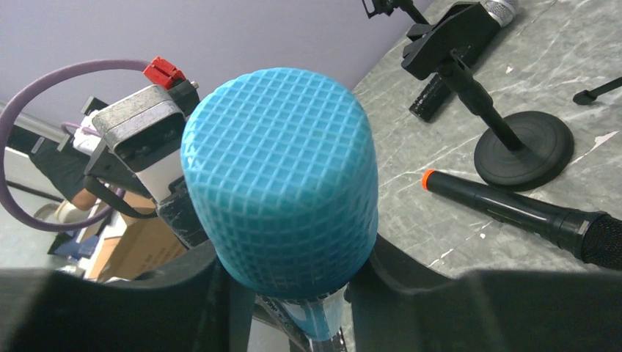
**Measure the width of the cyan microphone at [279, 166] from the image. Use cm.**
4.1 centimetres.

**which one closer to camera, the cyan microphone at [279, 166] or the clip stand at [525, 144]?**
The cyan microphone.

